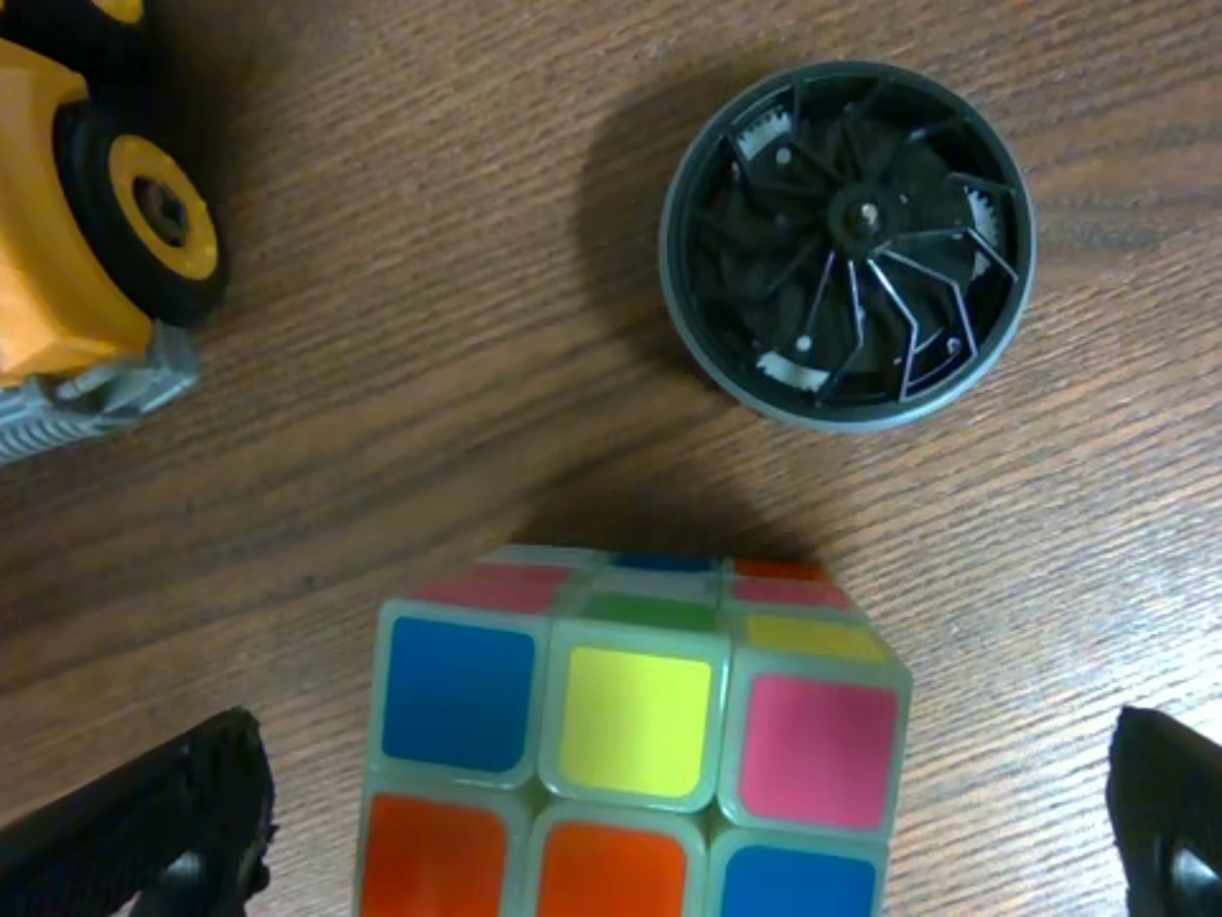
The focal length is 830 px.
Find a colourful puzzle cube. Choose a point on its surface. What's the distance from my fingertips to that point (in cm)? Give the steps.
Where the fingertips would meet: at (665, 759), depth ≈ 9.5 cm
Colourful puzzle cube: at (637, 635), depth ≈ 8.5 cm
Forward = object depth - fingertip depth = 8.5 - 9.5 = -1.0 cm
Right of the fingertips ≈ -0.3 cm
Down from the fingertips ≈ -1.6 cm
Straight-line distance = sqrt(forward^2 + right^2 + down^2) = sqrt((-1.0)^2 + (-0.3)^2 + (-1.6)^2) = 1.9 cm
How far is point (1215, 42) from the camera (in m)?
0.133
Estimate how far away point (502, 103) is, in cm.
14.1
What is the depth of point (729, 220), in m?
0.115
